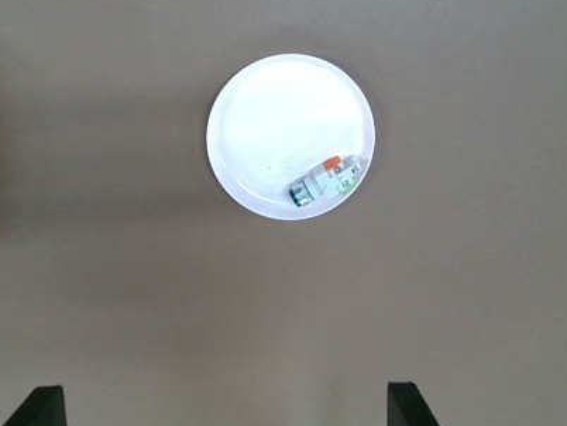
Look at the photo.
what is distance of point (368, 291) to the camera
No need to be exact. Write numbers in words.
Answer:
Twenty-seven inches
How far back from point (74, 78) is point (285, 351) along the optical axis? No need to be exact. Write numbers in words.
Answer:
Five inches
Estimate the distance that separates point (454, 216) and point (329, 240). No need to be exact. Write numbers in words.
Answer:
Six inches
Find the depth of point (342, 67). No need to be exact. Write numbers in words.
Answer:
Twenty-three inches
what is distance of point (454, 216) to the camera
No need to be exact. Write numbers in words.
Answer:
Twenty-six inches
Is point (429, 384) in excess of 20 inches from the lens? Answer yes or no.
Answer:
Yes
